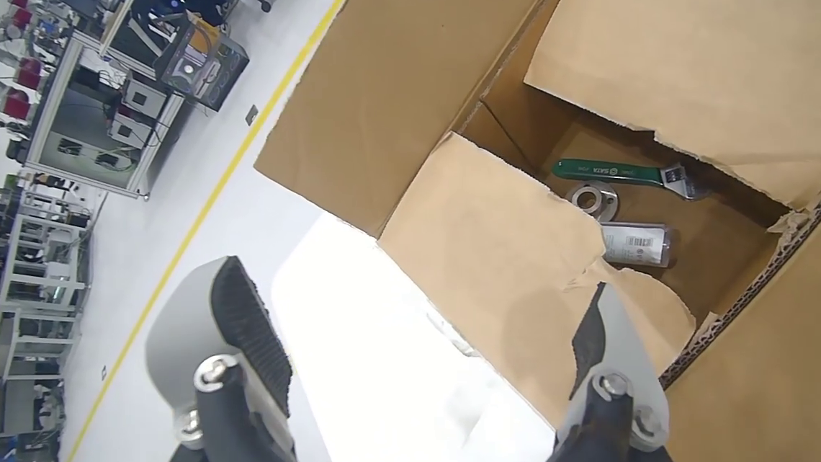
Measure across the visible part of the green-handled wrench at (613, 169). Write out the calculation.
Real size ≈ 12.8 cm
Opposite edges: (559, 160), (694, 183)
Apparent size = √((694 − 559)² + (183 − 160)²) = 137 px
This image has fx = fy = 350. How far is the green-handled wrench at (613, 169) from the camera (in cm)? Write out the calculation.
Distance from the camera = focal length × real size ÷ apparent size = 350 × 12.8 ÷ 137 = 32.7 cm
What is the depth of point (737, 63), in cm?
17.9
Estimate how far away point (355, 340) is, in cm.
53.4
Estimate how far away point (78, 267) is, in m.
3.627
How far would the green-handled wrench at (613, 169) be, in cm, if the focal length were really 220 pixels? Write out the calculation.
Distance from the camera = focal length × real size ÷ apparent size = 220 × 12.8 ÷ 137 = 20.6 cm
